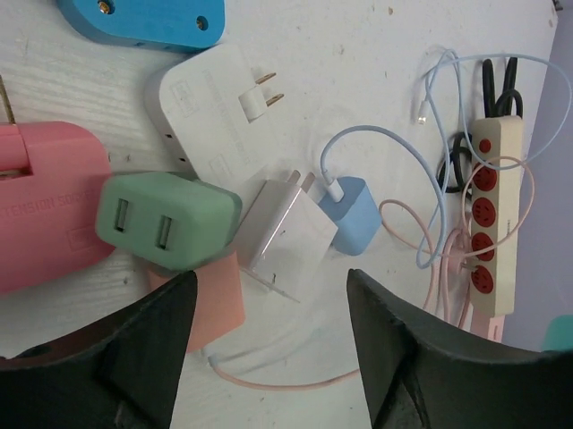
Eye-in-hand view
Suppose the robot spins its wrist half a turn around the camera's viewing axis. Would the pale green USB plug then appear left or right of the pink adapter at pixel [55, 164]?
(a) right (b) left
Answer:
(b)
In the camera's view, shifting the gripper which way, left or right, would widen the sideways gap to the pink adapter?
(a) left (b) right
Answer:
(b)
If a pan meant to centre the pale green USB plug went the right way but far too far, which edge of the view would the pale green USB plug drift toward, right or left?
(a) left (b) right
Answer:
(b)
